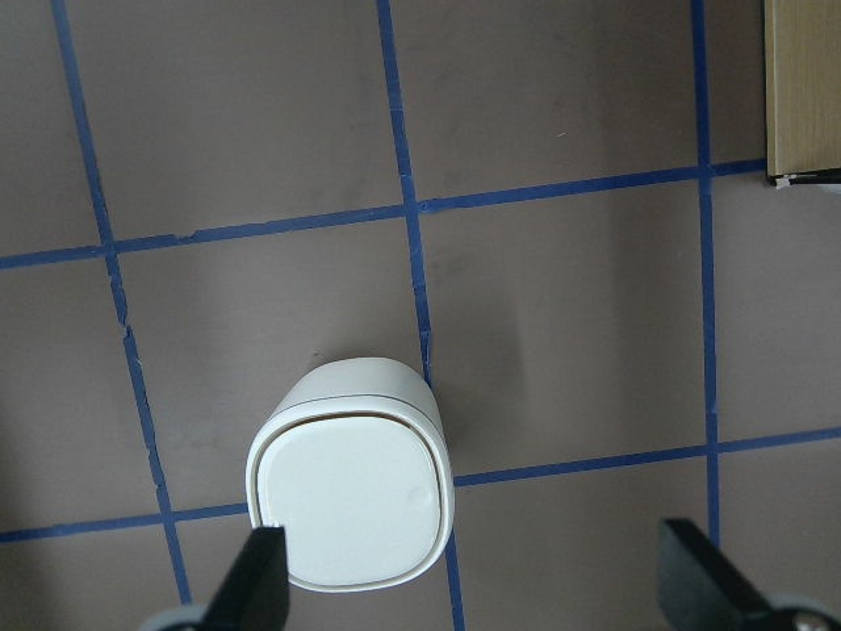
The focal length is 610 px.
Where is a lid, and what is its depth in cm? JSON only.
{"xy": [348, 483], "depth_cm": 38.4}
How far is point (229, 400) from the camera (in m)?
0.51
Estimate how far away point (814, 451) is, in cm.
53.5
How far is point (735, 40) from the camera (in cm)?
46.7
